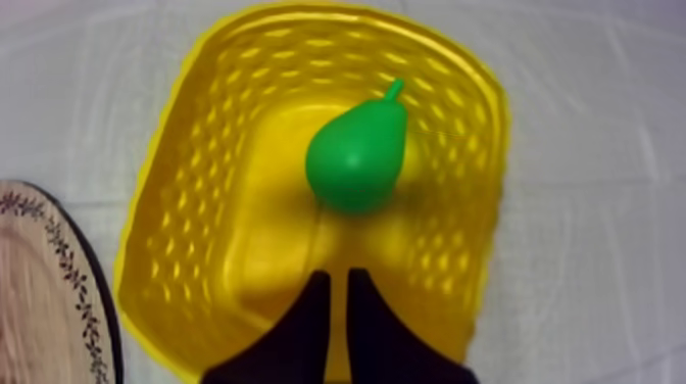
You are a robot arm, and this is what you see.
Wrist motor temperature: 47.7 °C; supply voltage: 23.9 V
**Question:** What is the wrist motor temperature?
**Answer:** 47.7 °C

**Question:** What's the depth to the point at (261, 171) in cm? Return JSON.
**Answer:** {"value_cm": 29.1}

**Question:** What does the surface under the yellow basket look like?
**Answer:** It is a pale, greyish-white surface with faint lines and creases.

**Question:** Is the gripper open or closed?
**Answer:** It is nearly closed, with just a narrow gap between its two dark fingertips.

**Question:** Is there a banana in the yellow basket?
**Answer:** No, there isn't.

